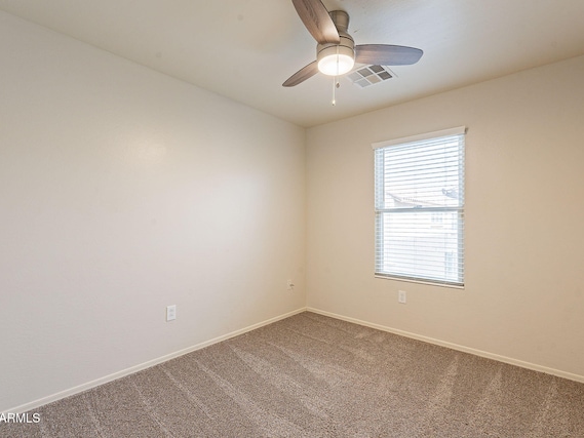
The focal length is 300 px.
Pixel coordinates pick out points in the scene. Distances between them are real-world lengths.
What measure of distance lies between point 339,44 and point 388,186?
75.2 inches

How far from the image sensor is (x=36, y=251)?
2002 mm

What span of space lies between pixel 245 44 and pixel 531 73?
2.37 m

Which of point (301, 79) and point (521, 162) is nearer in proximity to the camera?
point (301, 79)

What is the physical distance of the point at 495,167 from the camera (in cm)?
267

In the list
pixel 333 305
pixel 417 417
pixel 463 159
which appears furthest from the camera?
pixel 333 305

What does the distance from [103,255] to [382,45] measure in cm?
245

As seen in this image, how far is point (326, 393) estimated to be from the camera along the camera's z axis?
2.14m

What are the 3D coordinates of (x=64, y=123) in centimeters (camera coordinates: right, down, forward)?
(-160, -67, 211)

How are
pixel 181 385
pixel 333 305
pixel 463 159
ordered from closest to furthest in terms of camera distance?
pixel 181 385, pixel 463 159, pixel 333 305

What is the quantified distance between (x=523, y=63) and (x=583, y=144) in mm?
790

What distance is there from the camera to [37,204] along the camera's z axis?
2008 millimetres

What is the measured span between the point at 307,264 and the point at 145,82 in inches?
110

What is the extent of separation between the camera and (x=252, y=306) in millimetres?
3419

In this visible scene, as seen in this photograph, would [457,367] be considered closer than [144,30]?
No

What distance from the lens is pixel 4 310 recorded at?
6.20 feet

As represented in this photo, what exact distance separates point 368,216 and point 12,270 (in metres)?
3.13

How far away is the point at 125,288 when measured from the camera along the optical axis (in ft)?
7.92

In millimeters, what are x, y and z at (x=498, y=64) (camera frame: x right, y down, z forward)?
(1684, -1263, 2404)

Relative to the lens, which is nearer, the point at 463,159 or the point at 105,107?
the point at 105,107

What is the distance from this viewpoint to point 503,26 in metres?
1.94

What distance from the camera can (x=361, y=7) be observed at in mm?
1785

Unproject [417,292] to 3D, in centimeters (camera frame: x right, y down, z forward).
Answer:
(133, 78, 312)
